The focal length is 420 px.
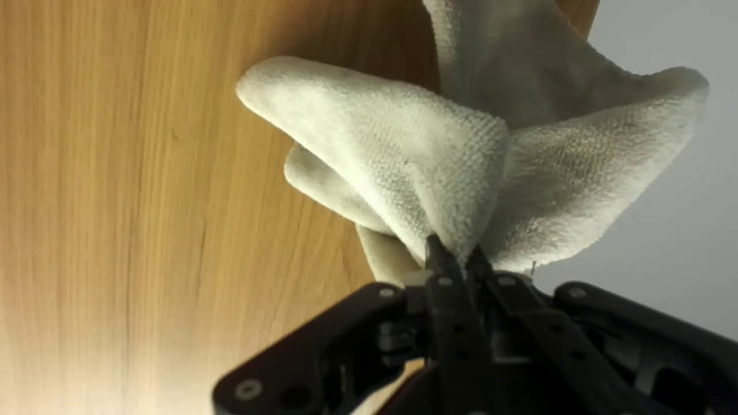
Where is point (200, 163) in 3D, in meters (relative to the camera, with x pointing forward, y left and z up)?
(0.251, 0.102, 0.027)

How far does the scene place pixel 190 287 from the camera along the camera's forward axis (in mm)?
288

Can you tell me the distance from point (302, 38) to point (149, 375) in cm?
26.8

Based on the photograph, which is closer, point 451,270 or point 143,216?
point 451,270

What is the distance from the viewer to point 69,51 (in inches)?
8.87

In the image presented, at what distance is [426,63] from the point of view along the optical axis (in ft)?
0.813

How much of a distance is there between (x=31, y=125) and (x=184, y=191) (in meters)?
0.086

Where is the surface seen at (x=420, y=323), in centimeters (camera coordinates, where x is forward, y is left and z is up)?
(12.3, -1.4, -3.3)

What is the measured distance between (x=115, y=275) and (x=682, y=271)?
0.799 meters

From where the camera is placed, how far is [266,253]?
0.927ft

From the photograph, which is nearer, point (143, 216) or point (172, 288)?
point (143, 216)

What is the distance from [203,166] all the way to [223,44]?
0.071 meters

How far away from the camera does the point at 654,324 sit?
0.105 meters

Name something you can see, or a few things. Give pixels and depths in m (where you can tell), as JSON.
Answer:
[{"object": "white fluffy towel", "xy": [398, 138]}, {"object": "wood-grained cupboard door", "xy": [143, 173], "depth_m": 0.249}, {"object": "grey wall", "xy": [680, 231], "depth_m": 0.667}]

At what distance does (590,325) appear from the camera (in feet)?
0.370

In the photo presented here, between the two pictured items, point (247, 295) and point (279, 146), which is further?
point (247, 295)

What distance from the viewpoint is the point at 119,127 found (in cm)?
24.0

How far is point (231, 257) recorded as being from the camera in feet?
0.920
